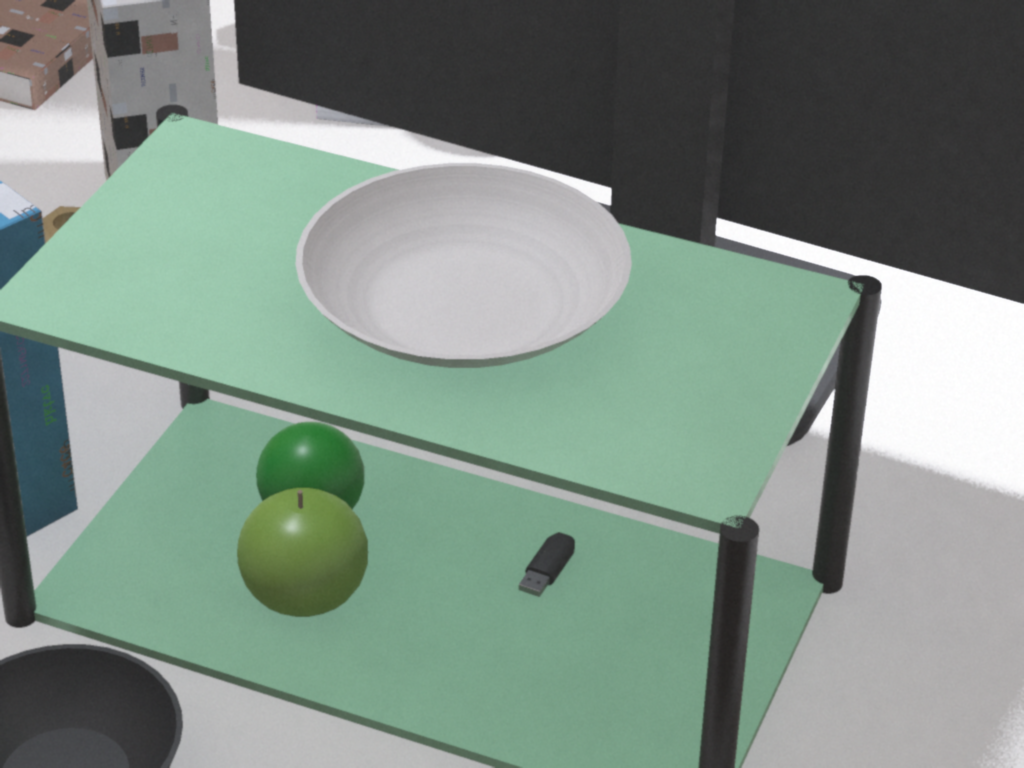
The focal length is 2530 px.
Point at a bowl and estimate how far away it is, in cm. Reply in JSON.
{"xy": [463, 263], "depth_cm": 119.6}
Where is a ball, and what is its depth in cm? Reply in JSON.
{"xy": [311, 462], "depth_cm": 129.5}
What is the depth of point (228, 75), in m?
1.693
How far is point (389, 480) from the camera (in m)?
1.363
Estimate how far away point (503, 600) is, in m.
1.292
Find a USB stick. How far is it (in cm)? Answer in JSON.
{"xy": [547, 563], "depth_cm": 129.9}
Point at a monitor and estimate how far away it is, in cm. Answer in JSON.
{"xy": [705, 113], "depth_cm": 135.1}
